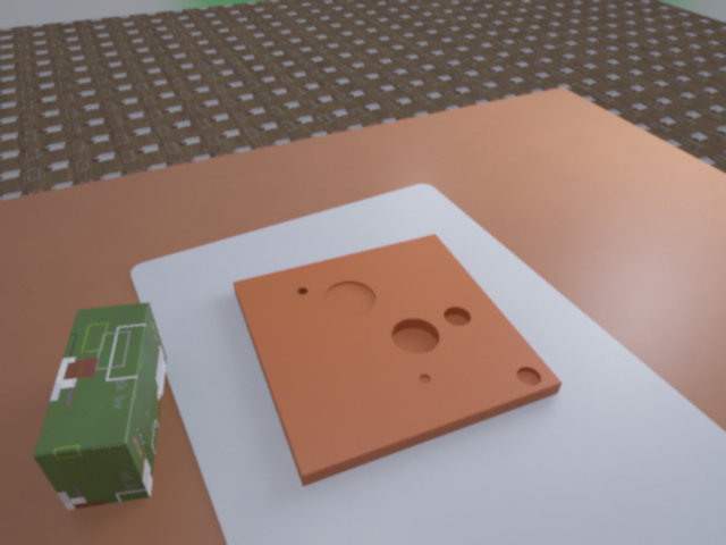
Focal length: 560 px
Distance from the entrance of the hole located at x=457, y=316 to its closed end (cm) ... 1.0
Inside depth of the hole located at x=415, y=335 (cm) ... 1.2
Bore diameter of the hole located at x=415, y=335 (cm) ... 3.9
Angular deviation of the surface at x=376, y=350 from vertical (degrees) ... 90
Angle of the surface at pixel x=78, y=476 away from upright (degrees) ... 0
